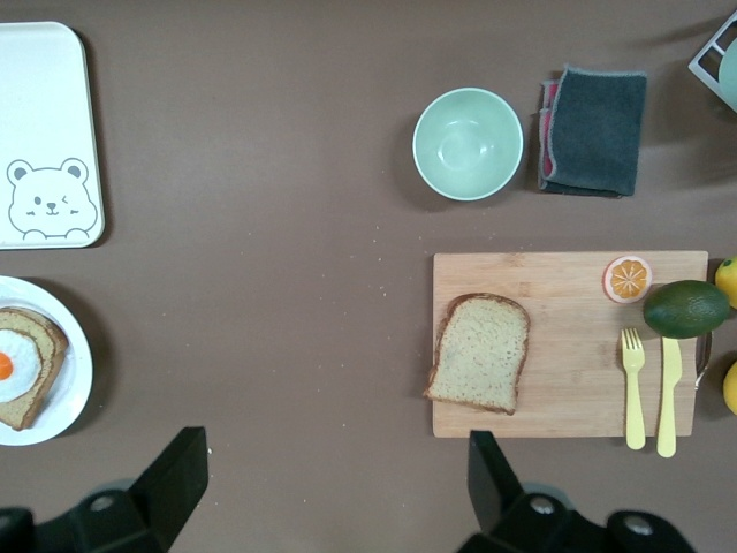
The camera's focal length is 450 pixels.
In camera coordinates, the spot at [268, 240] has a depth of 56 centimetres.
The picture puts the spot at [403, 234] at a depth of 55 centimetres.
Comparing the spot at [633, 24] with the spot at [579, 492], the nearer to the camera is the spot at [633, 24].
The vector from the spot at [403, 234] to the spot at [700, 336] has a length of 39 centimetres.
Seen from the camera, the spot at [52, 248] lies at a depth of 57 centimetres.
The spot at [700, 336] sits 55 centimetres from the camera.
